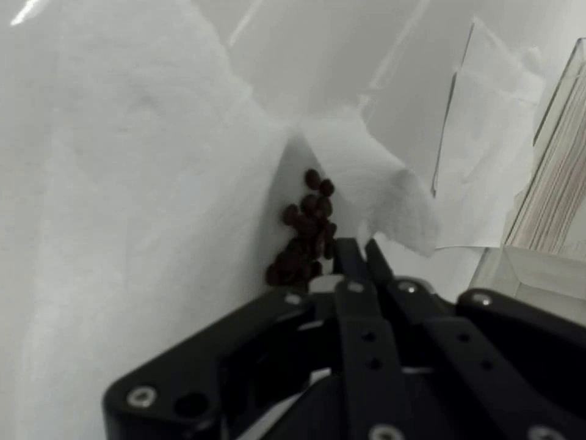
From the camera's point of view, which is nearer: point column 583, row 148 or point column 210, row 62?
point column 210, row 62

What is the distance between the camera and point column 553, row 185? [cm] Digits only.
43.6

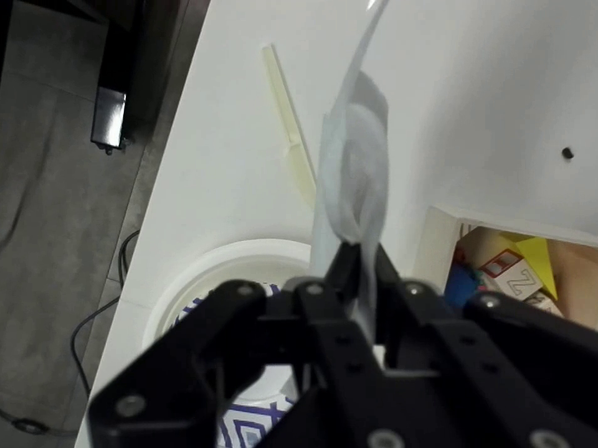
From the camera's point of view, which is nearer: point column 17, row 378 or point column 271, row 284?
point column 271, row 284

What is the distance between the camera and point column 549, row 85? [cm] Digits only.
38.9

